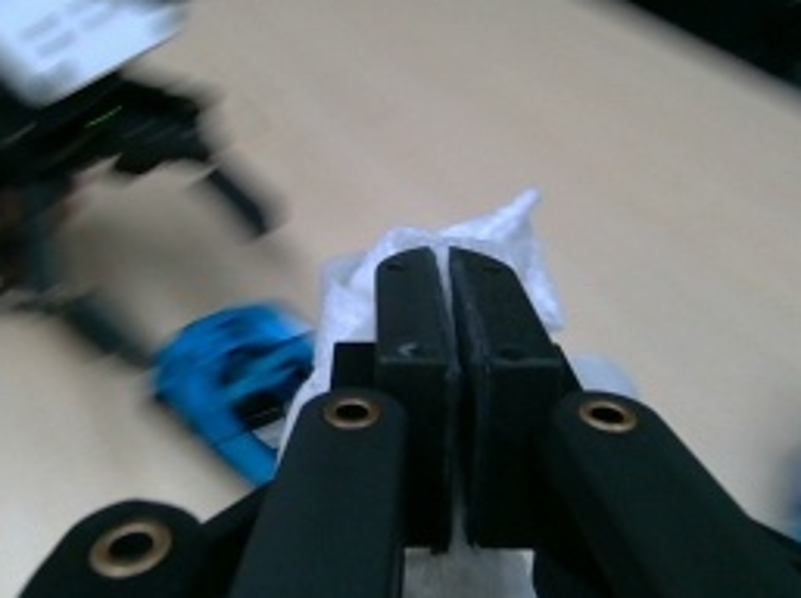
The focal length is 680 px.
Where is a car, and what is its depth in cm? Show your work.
Pixel: (232, 372)
Edge pixels: (198, 431), (303, 320)
Size in pixels = √((303 - 198)² + (431 - 320)²) = 153 px
Real size ≈ 6.4 cm
Depth = focal length × real size / size in pixels = 680 × 6.4 / 153 = 28.4 cm
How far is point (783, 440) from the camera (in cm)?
29.1
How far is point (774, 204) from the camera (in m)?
0.40
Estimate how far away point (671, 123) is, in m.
0.45
